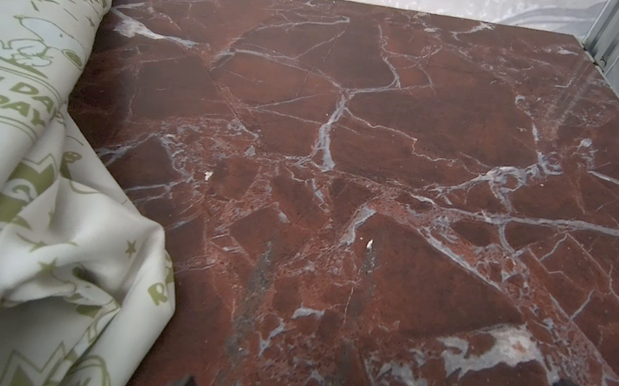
[request] Taking depth into account, what's the distance between point [347, 106] and point [517, 332]?
[1] 578 millimeters [2] 323 millimeters [3] 180 millimeters [4] 1033 millimeters
[reply] [3]
[request] the depth at point [517, 332]?
[1] 163 millimeters [2] 249 millimeters
[reply] [1]
[request] Would you say point [448, 303] is behind point [347, 106], depth-wise, from the camera's view?
[1] Yes [2] No
[reply] [2]
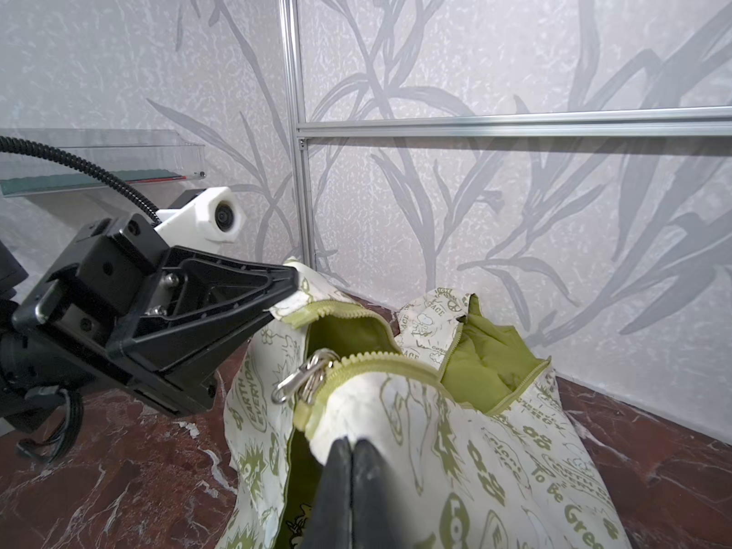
[request] Taking depth into account, what's the distance between point [417, 243] and point [346, 175]?
[1] 243 millimeters [2] 1020 millimeters [3] 498 millimeters [4] 2090 millimeters
[reply] [1]
[request] the depth at point [346, 175]?
[1] 774 millimeters [2] 1612 millimeters
[reply] [1]
[request] Would you say point [412, 177] is behind point [169, 398], depth-wise, from the camera's view?
[1] Yes [2] No
[reply] [1]
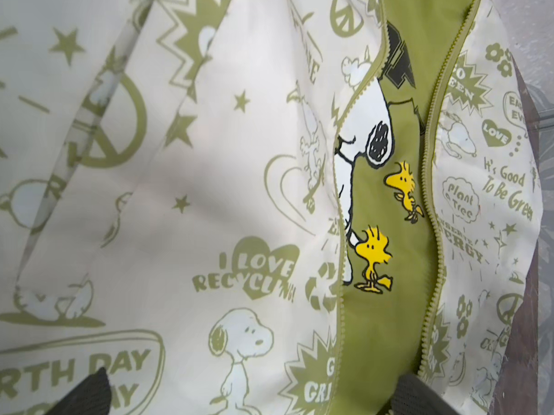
[request] Taking depth into account, what's the distance between point [492, 359] and point [259, 3]?
[1] 1761 millimeters [2] 814 millimeters [3] 377 millimeters
[reply] [3]
[request] the depth at point [27, 53]?
[1] 32 millimeters [2] 81 millimeters [3] 51 millimeters
[reply] [2]
[request] Would you say point [430, 260] is behind point [58, 41], depth-wise, from the camera's view?
[1] No [2] Yes
[reply] [2]
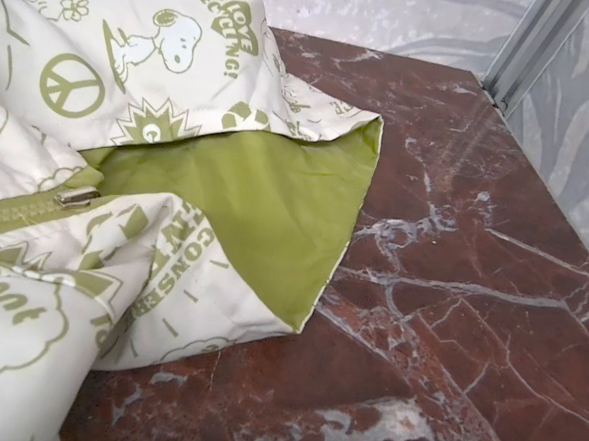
[request] Taking depth into account, what's the distance between point [482, 25] and point [449, 116]?
[1] 145 millimeters [2] 68 millimeters
[reply] [1]
[request] the depth at point [325, 351]?
[1] 369 millimeters [2] 210 millimeters [3] 648 millimeters
[reply] [2]
[request] Would you say point [134, 383] is behind point [482, 25], depth-wise, from the camera's view?
[1] Yes [2] No
[reply] [2]
